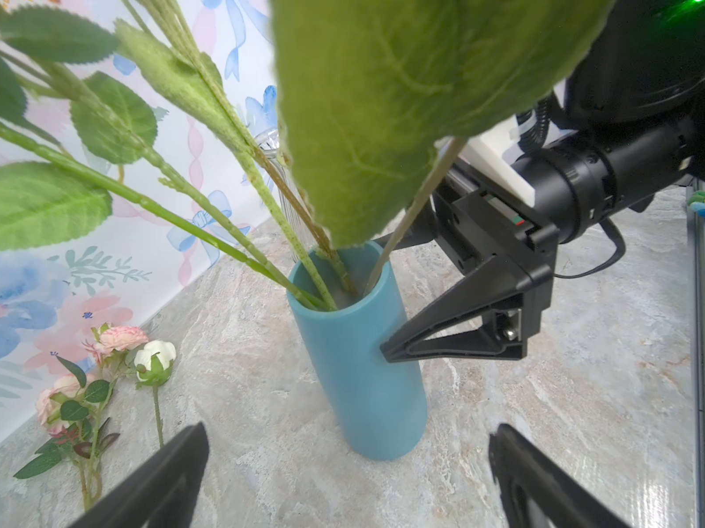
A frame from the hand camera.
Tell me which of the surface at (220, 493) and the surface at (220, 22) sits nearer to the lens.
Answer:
The surface at (220, 493).
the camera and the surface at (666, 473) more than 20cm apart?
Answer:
Yes.
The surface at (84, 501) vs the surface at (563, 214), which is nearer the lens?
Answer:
The surface at (563, 214).
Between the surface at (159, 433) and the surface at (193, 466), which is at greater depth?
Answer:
The surface at (159, 433).
